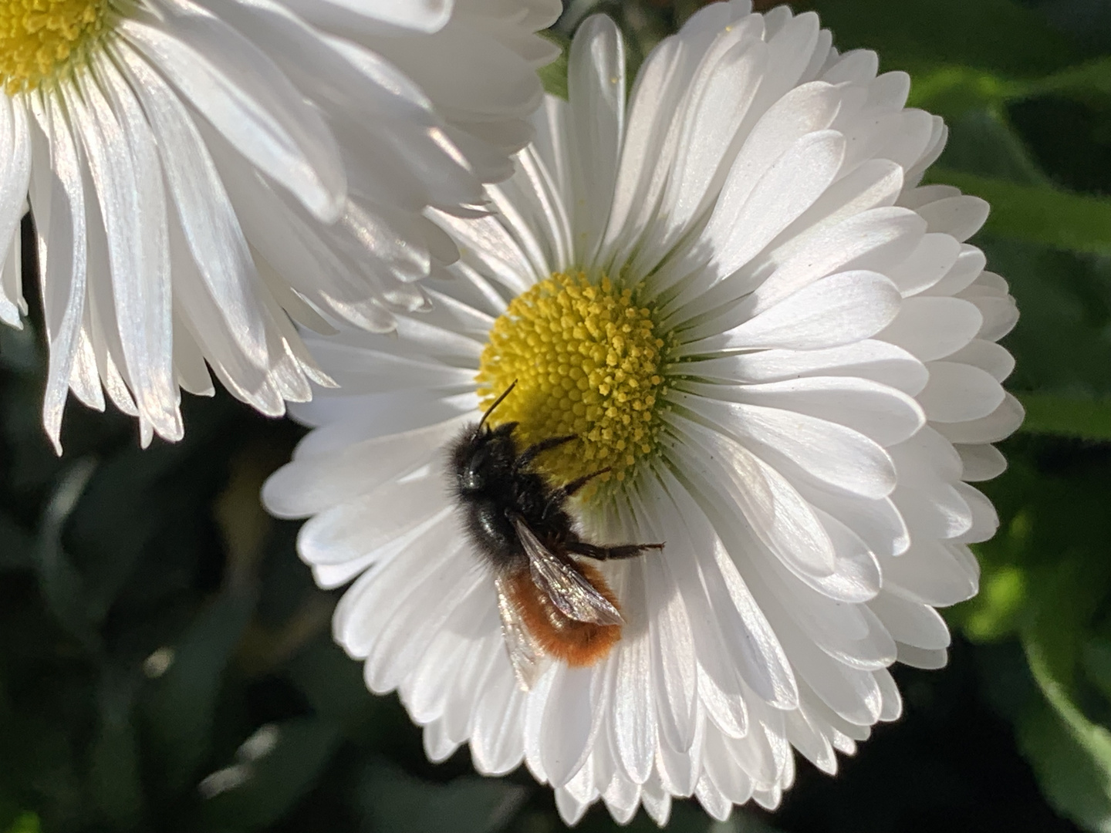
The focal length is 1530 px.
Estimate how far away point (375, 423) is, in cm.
8.1
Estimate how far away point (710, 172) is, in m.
0.069
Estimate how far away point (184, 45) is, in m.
0.059
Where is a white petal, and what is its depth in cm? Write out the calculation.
Pixel: (57, 249)
Edge pixels: (53, 99), (60, 452)
Apparent size = sqrt((60 - 53)^2 + (452 - 99)^2) = 353 px
Physical size ≈ 1.5 cm
Distance = focal length * physical size / apparent size = 1530 * 1.5 / 353 = 6.5 cm
